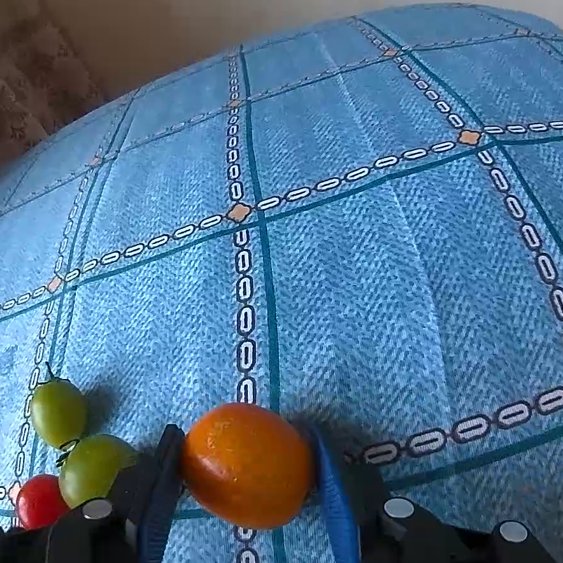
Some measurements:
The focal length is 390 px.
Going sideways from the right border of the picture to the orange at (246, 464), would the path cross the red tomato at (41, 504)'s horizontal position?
no
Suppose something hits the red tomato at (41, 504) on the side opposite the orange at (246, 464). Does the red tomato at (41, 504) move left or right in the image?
right
